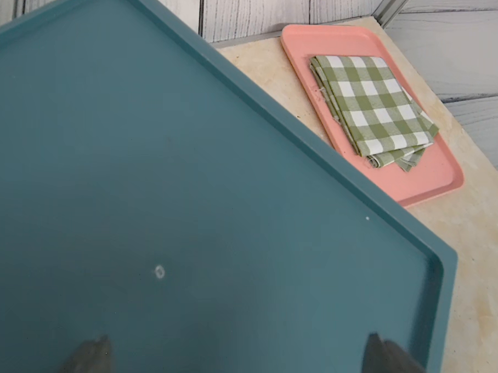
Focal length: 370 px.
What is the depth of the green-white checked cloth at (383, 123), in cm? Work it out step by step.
Real size ≈ 19.1 cm
Endpoints: (330, 56), (415, 163)
Apparent size = √((415 - 330)² + (163 - 56)²) = 137 px
Depth = focal length · real size / apparent size = 370 · 19.1 / 137 = 51.6 cm
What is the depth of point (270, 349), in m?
0.126
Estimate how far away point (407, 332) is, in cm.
14.6
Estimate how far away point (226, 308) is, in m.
0.128
